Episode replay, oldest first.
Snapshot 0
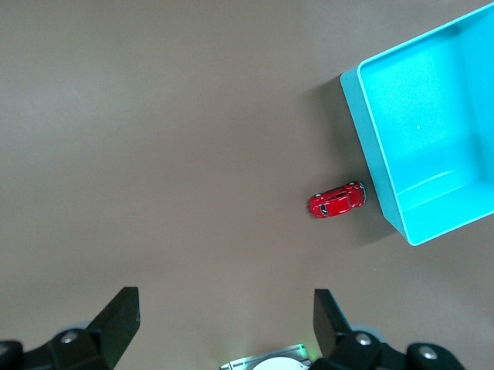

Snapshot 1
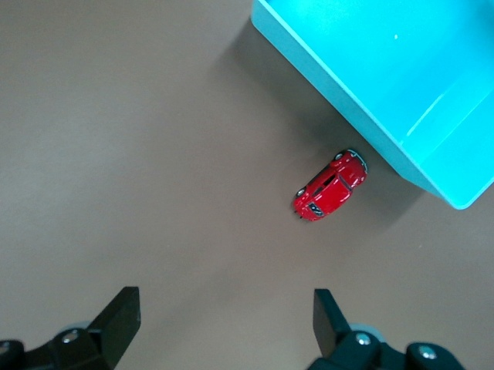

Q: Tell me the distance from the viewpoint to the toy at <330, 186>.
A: 37.6 centimeters.
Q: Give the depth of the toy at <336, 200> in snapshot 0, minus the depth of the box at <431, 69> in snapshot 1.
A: 16.5 centimeters.
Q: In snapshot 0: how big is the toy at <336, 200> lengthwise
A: 11.1 centimeters.
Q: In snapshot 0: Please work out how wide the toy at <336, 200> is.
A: 4.9 centimeters.
